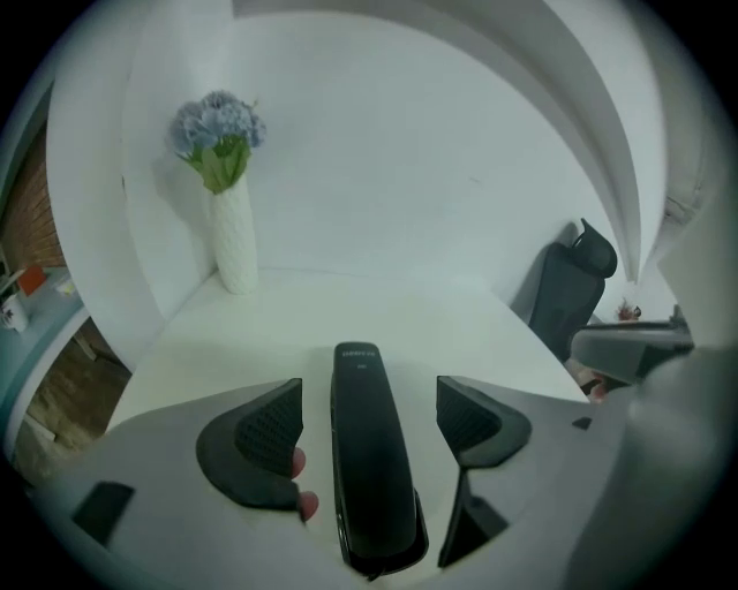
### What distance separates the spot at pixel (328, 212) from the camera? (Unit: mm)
approximately 327 mm

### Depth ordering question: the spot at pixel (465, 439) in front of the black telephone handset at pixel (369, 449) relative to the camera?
yep

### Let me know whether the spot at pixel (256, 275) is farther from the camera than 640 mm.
nope

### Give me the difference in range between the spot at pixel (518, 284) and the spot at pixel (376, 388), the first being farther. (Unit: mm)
approximately 423 mm

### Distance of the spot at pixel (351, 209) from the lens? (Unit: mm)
approximately 331 mm

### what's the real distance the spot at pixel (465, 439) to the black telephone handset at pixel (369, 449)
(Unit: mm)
approximately 57 mm

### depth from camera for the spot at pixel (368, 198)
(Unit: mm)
approximately 324 mm

